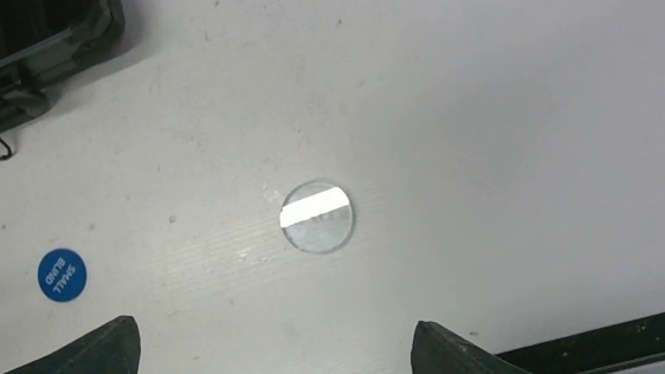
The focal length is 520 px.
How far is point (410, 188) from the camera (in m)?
0.394
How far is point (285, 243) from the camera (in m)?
0.417
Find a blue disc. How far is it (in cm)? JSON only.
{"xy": [63, 266], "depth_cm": 46.2}
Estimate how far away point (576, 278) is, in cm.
36.7
